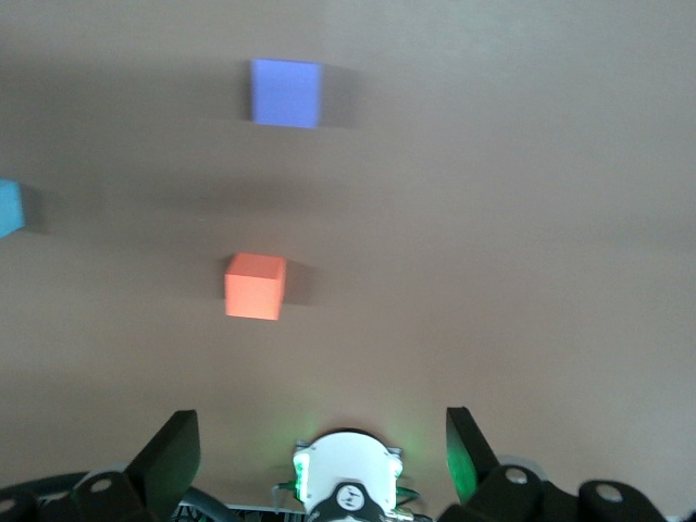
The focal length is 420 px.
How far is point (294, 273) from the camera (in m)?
0.570
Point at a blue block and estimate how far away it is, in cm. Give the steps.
Pixel: (286, 87)
Edges: (253, 91), (320, 95)
Size in pixels = sqrt((320 - 253)^2 + (95 - 91)^2) = 67 px
Actual size: about 6.5 cm
Depth = focal length * actual size / size in pixels = 420 * 6.5 / 67 = 40.7 cm
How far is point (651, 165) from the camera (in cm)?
49.3
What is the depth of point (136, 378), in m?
0.666
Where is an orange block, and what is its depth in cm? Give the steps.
Pixel: (255, 277)
Edges: (251, 316), (257, 255)
Size in pixels = sqrt((257 - 251)^2 + (316 - 255)^2) = 61 px
Actual size: about 8.0 cm
Depth = focal length * actual size / size in pixels = 420 * 8.0 / 61 = 55.1 cm
